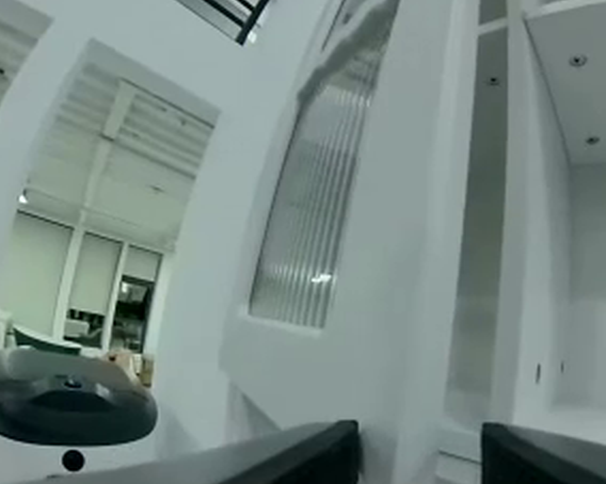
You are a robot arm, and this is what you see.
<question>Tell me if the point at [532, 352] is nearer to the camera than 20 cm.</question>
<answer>yes</answer>
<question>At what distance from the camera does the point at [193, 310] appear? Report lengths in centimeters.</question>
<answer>122.0 cm</answer>
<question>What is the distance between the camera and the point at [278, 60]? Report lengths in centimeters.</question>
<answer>140.1 cm</answer>
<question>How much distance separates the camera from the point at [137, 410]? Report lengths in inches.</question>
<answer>32.2 in</answer>
